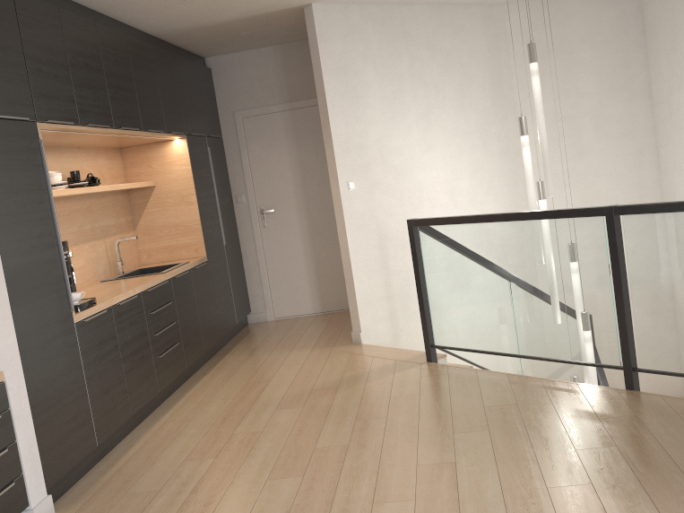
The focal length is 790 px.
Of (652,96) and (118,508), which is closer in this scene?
(118,508)

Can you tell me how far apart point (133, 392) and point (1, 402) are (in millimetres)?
1455

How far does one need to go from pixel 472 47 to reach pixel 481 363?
9.88 feet

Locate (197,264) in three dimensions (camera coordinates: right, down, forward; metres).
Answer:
(-1.20, 0.06, 6.57)

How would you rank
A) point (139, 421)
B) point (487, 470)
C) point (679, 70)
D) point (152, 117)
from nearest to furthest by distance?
point (487, 470) → point (139, 421) → point (152, 117) → point (679, 70)

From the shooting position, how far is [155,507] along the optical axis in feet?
12.0

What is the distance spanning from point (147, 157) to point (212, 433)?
2989 mm

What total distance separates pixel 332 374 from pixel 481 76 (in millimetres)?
3289

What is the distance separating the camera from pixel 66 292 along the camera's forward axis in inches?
166

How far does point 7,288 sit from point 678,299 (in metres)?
3.27

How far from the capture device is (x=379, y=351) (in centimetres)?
608

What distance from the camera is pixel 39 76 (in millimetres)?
4255

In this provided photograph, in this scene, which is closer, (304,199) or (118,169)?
(118,169)

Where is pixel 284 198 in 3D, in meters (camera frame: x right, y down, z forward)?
(-0.57, -0.58, 7.94)

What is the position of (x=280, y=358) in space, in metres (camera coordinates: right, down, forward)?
(-0.49, 0.81, 6.34)

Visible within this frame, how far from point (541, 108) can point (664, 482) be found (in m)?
3.23

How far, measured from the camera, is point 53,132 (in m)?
4.59

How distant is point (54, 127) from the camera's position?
4.36 meters

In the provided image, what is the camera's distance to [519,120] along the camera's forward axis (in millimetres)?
5903

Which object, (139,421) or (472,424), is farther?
(139,421)

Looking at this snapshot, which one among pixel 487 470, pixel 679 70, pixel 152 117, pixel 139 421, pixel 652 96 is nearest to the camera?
pixel 487 470

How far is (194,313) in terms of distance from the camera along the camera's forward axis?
20.7 ft

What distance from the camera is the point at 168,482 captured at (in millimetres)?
3967
